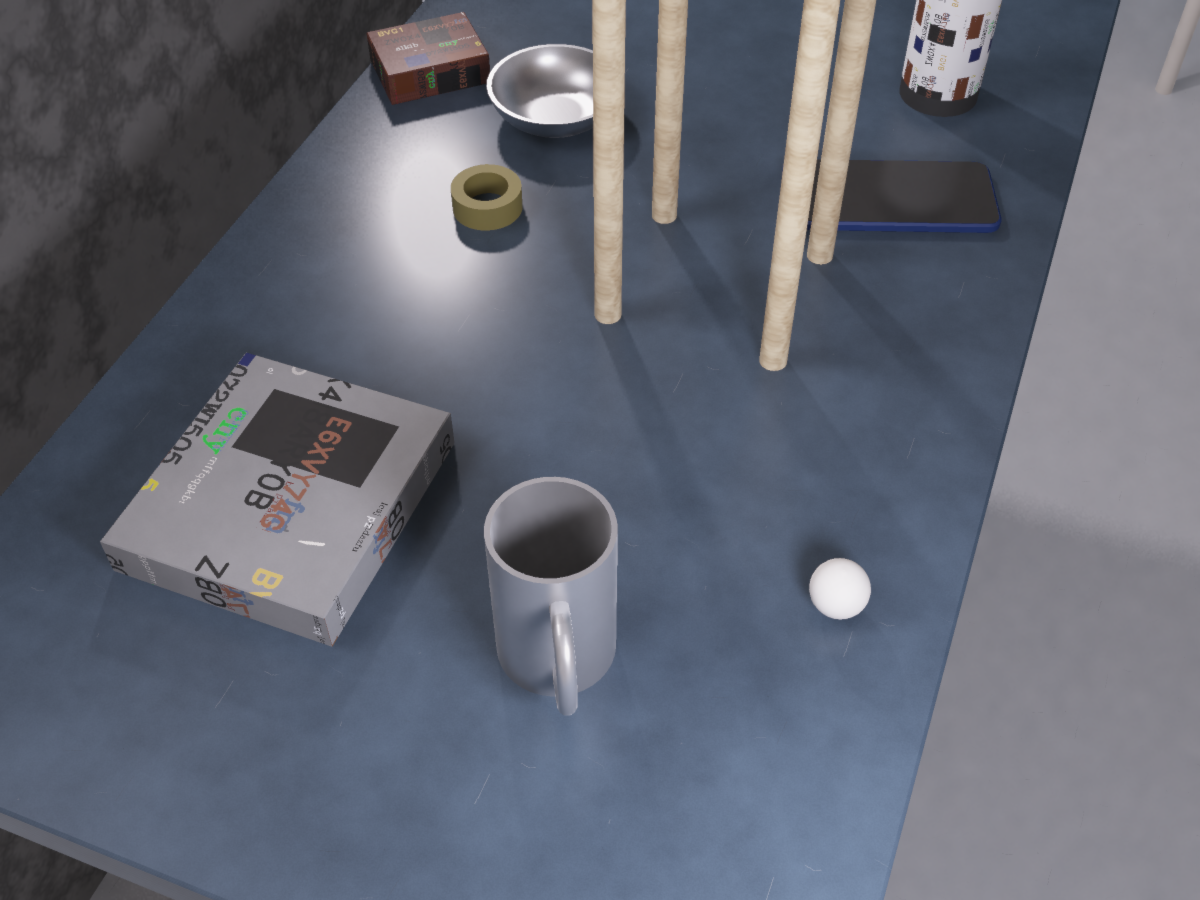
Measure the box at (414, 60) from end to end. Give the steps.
Real span ≈ 8.7 cm
Edges: (375, 69), (483, 45)
Span in the image = √((483 - 375)² + (69 - 45)²) = 111 px
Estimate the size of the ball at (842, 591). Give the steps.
Real span ≈ 3.3 cm
Edges: (818, 567), (861, 610)
Span in the image = √((861 - 818)² + (610 - 567)²) = 61 px
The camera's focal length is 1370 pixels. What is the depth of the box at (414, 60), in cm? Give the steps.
Depth = focal length · real span / span in the image = 1370 · 8.7 / 111 = 107.4 cm
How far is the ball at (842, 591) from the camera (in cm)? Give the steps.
Depth = focal length · real span / span in the image = 1370 · 3.3 / 61 = 74.1 cm
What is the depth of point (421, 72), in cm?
105.8
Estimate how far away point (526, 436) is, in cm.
85.0
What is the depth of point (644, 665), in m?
0.74
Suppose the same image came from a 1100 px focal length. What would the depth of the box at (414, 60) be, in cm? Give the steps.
Depth = focal length · real span / span in the image = 1100 · 8.7 / 111 = 86.2 cm
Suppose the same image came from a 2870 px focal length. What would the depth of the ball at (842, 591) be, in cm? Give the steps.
Depth = focal length · real span / span in the image = 2870 · 3.3 / 61 = 155.3 cm
